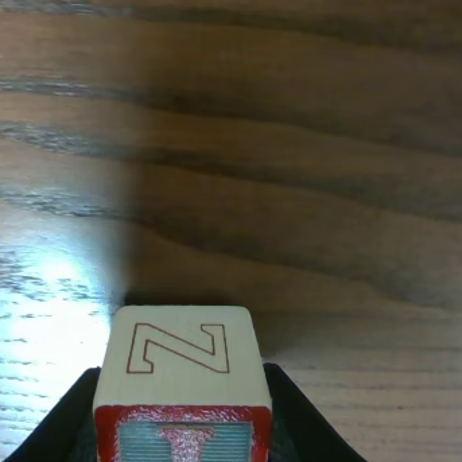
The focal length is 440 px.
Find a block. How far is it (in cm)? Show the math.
Location: (183, 402)
Opposite edges: (96, 395), (268, 395)
Size in pixels = 268 - 96 = 172 px
True size ≈ 2.9 cm
Distance from the camera = focal length × true size / size in pixels = 440 × 2.9 / 172 = 7.4 cm
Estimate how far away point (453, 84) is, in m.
0.085
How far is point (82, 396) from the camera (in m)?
0.077
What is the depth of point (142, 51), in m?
0.086
